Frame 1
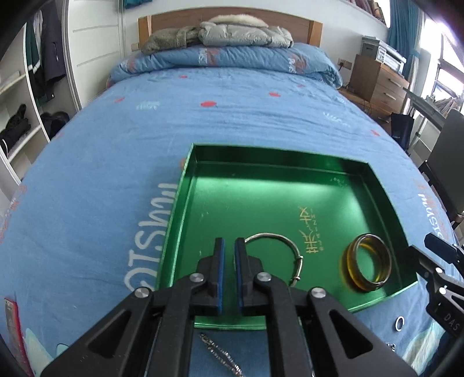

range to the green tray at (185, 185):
20.9 centimetres
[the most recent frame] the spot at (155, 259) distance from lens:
16.4 centimetres
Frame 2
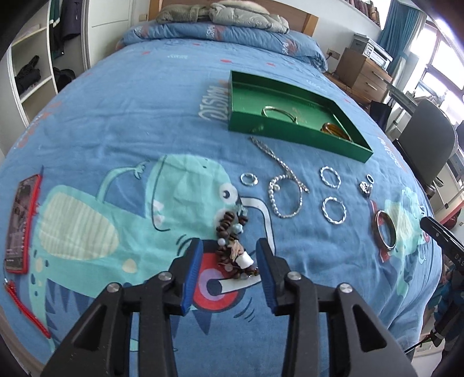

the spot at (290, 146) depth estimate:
26.2 centimetres
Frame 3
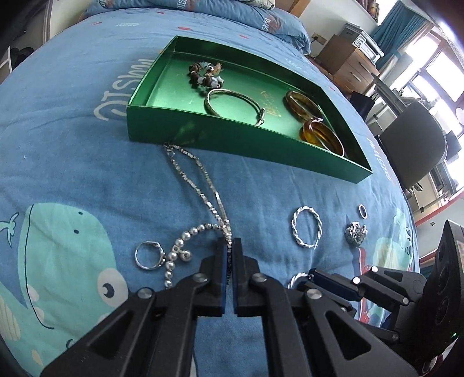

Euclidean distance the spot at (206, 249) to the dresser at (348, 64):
190.1 centimetres
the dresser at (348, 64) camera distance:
102.1 centimetres
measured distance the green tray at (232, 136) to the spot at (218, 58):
21.3 centimetres
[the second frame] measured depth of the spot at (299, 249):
18.0 centimetres
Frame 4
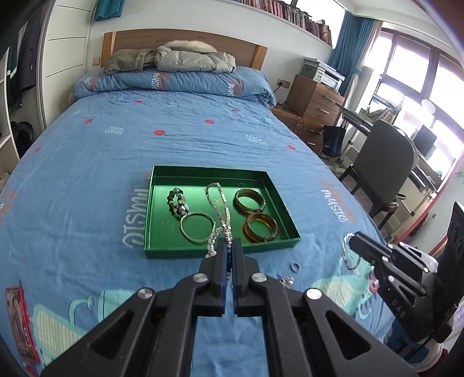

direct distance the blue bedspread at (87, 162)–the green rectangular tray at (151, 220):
29.6 centimetres
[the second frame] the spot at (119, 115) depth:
24.3 centimetres
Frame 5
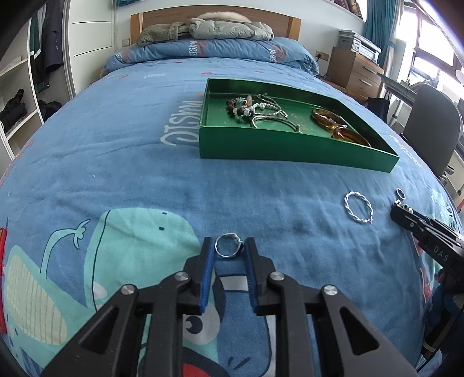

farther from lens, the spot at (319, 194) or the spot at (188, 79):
the spot at (188, 79)
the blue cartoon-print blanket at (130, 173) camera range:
15.5 centimetres
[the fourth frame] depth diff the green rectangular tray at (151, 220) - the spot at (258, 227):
-5.5 centimetres
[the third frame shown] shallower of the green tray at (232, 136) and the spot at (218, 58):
the green tray at (232, 136)
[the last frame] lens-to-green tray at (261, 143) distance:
16.4 centimetres
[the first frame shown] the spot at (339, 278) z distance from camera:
15.4 centimetres
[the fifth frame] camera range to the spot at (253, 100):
30.1 centimetres
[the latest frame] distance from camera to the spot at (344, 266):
11.3 centimetres
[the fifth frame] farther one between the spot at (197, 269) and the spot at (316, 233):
the spot at (316, 233)
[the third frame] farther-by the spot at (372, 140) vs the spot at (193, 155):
28.0 centimetres
